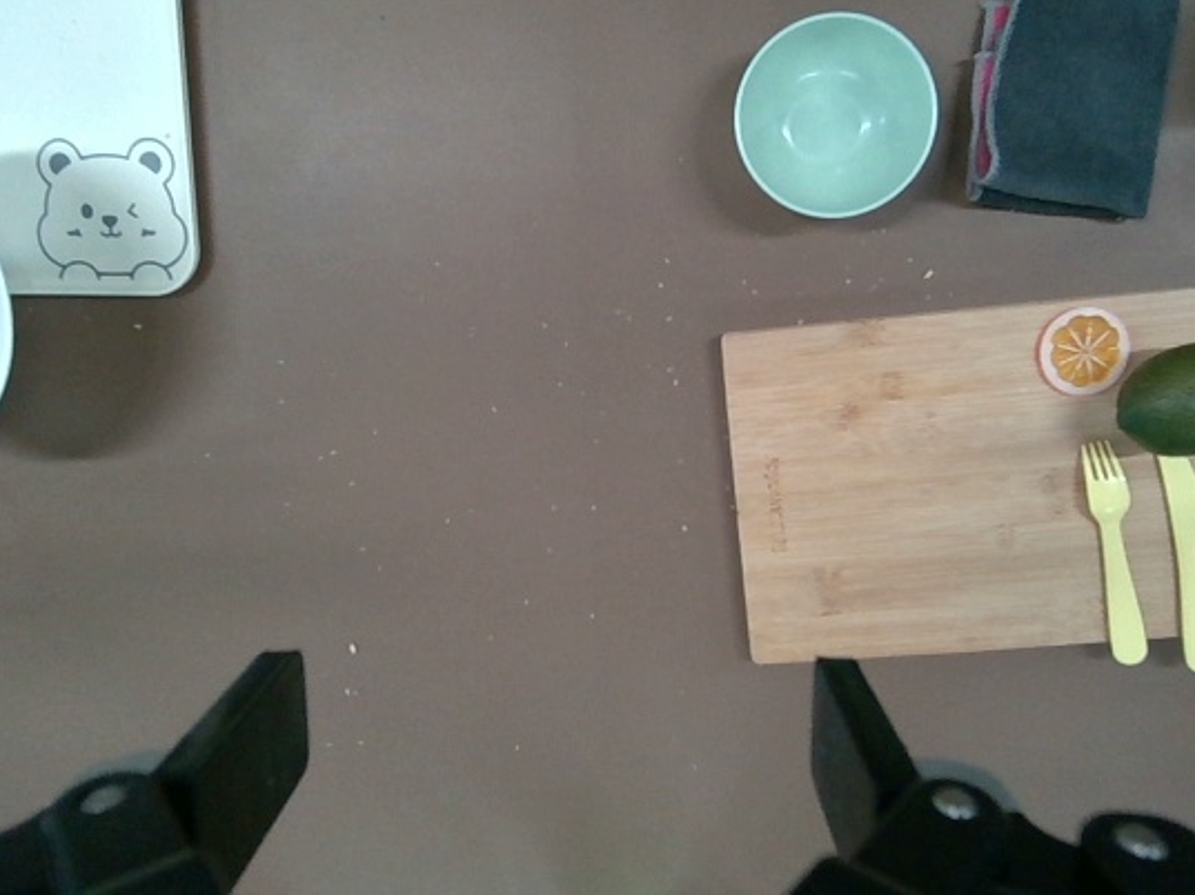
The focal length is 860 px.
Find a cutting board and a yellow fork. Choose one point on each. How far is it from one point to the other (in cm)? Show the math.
Cutting board: pixel (909, 482), depth ≈ 58.3 cm
Yellow fork: pixel (1104, 482), depth ≈ 55.9 cm
Gap in the image plane ≈ 12.1 cm
Depth gap = 58.3 - 55.9 = 2.4 cm
Straight-line distance = √(gap in the image plane² + depth gap²) = √(12.1² + 2.4²) = 12.3 cm
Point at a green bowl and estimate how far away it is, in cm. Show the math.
Pixel: (833, 116)
Opposite edges: (836, 14), (836, 217)
Size in the image = 217 - 14 = 203 px
Physical size ≈ 11.9 cm
Distance = focal length × physical size / size in the image = 860 × 11.9 / 203 = 50.4 cm
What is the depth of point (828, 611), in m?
0.603
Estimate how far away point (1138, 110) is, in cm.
53.0
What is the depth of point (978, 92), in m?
0.539
